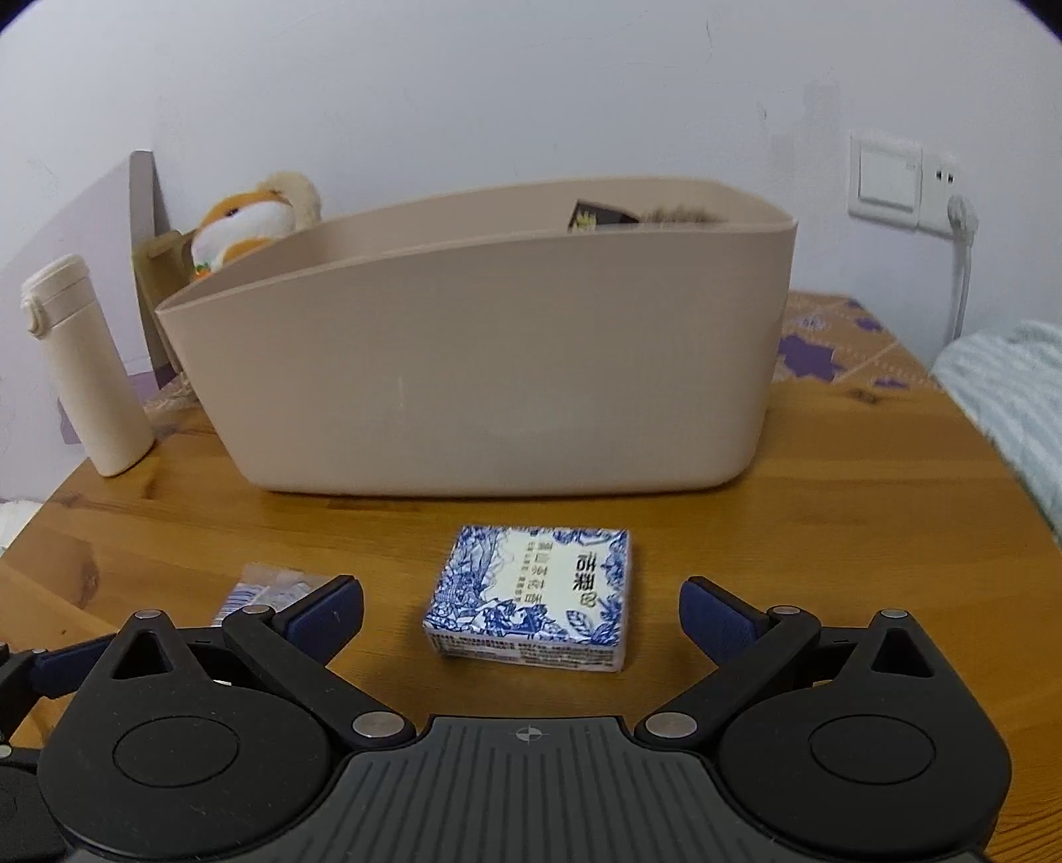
Q: The beige container at (478, 371) is how far from the camera? [millimeters]
A: 172
Q: How wide does the blue-and-white printed box at (531, 597) measure? [millimeters]
A: 64
Q: I'd like to know the distance between the wooden table at (829, 498) and the beige container at (478, 371). [millimeters]
A: 167
Q: Could you estimate how far the blue-and-white printed box at (531, 597) is from the camera? [millimeters]
A: 154
